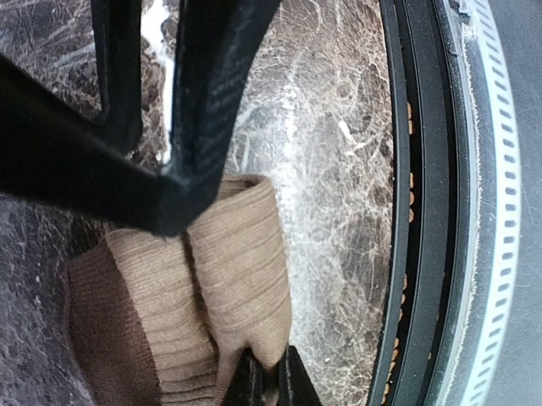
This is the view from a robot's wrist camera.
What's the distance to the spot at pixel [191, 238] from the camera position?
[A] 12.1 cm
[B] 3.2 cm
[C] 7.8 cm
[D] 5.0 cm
[C]
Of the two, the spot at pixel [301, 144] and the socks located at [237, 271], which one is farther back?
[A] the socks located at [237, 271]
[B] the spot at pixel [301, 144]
[B]
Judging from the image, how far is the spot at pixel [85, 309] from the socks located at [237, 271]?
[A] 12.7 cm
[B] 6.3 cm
[B]
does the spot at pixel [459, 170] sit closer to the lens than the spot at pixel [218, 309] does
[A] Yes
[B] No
[B]
